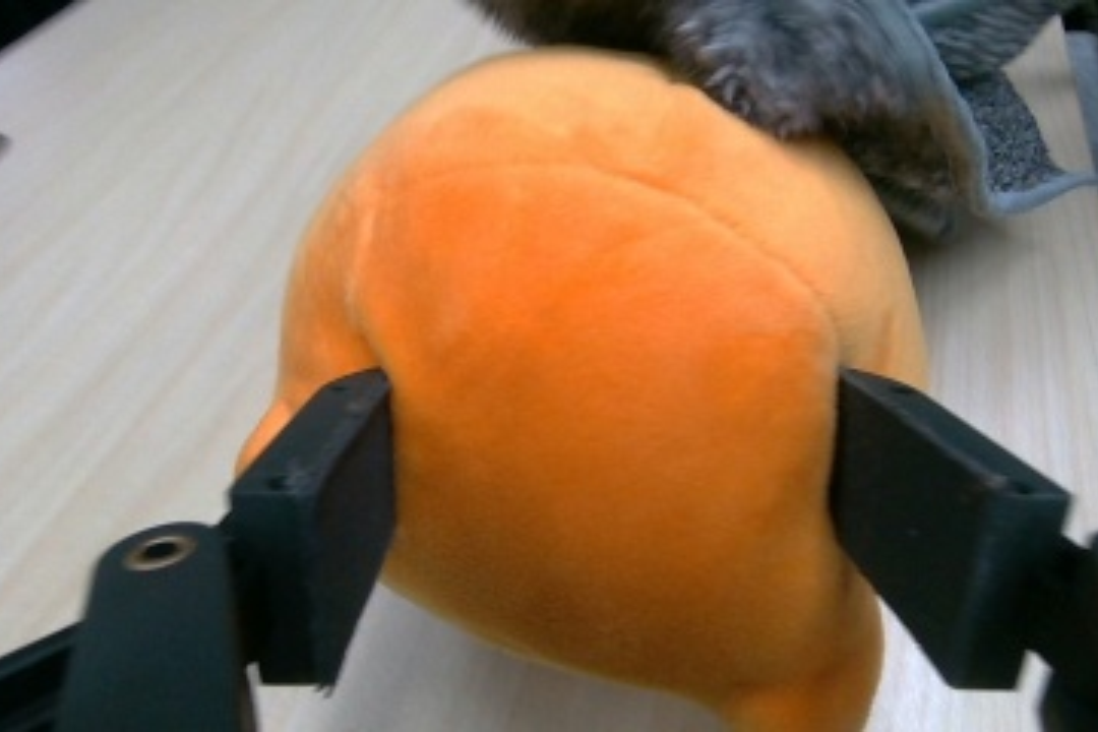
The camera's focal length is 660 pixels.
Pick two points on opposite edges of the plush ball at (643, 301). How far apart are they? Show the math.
Actual span ≈ 8.2 cm
Endpoints: (523, 654), (711, 106)
Span in the image = √((711 - 523)² + (654 - 106)²) = 579 px
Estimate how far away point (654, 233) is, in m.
0.084
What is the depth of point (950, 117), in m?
0.141
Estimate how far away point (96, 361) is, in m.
0.241
